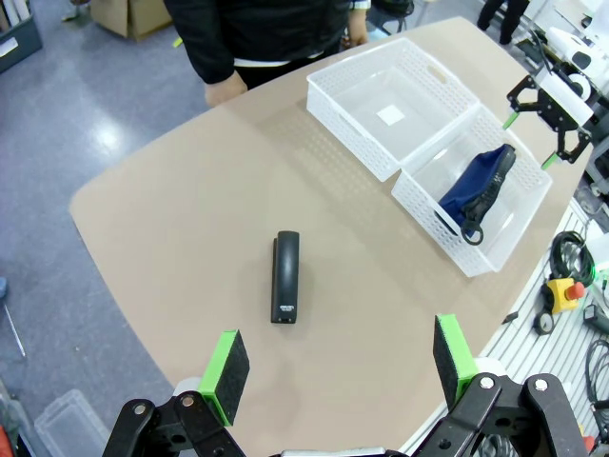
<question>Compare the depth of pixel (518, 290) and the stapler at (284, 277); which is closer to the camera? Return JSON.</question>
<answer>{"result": "stapler at (284, 277)"}</answer>
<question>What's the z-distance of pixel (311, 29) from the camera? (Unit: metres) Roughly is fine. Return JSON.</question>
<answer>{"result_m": 0.67}</answer>
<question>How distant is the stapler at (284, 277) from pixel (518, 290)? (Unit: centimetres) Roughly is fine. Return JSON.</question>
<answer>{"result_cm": 42}</answer>
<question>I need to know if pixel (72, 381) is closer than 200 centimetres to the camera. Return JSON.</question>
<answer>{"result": true}</answer>
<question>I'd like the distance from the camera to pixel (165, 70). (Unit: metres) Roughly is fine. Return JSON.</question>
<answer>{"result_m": 1.76}</answer>
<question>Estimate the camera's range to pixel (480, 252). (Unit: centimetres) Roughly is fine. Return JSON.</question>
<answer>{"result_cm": 46}</answer>
